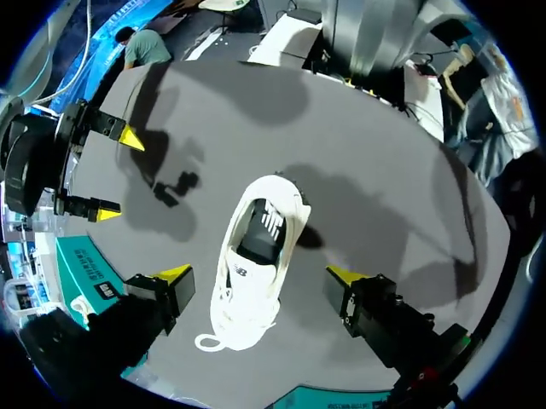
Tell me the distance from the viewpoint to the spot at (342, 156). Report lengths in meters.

0.268 m, roughly.

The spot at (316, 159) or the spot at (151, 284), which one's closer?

Pretty sure it's the spot at (151, 284).

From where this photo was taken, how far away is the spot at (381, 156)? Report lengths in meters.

Close to 0.255 m.

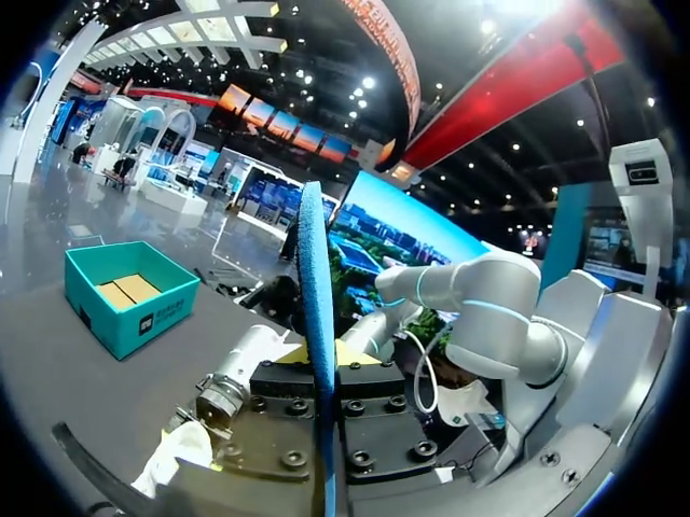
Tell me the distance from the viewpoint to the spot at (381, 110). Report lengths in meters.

5.042 m, roughly.

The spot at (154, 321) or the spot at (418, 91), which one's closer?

Pretty sure it's the spot at (154, 321).

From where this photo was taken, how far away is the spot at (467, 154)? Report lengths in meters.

Close to 5.042 m.

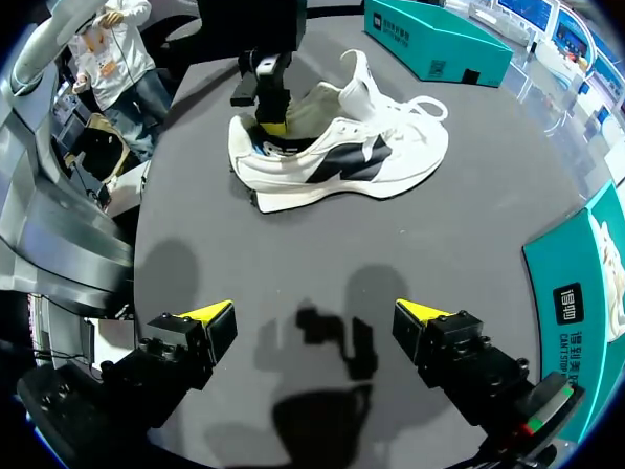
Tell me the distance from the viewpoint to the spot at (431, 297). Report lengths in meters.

0.228 m, roughly.

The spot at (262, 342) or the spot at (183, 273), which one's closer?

Pretty sure it's the spot at (262, 342).

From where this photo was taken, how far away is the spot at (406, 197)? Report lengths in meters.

Close to 0.275 m.

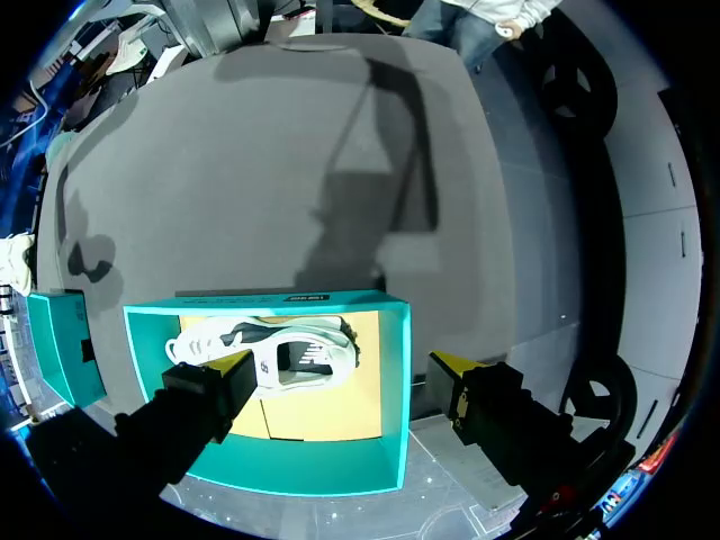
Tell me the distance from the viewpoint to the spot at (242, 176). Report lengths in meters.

0.361 m, roughly.

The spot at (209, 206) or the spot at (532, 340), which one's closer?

Pretty sure it's the spot at (209, 206).

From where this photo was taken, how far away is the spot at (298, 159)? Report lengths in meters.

Close to 0.367 m.

